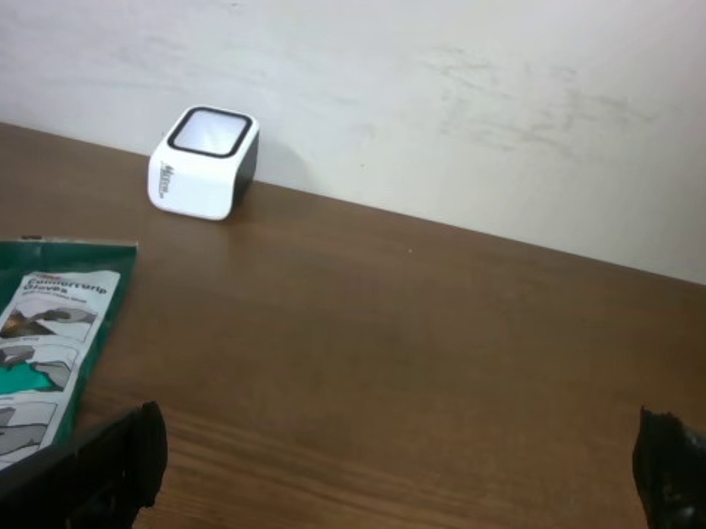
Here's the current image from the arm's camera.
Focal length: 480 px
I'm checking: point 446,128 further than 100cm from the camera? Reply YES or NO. NO.
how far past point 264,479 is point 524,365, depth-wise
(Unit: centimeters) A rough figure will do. 12
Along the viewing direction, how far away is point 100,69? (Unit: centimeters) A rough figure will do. 62
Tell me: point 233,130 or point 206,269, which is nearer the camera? point 206,269
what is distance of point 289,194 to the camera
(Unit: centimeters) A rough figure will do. 63
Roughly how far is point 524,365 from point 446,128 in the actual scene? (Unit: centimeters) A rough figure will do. 31
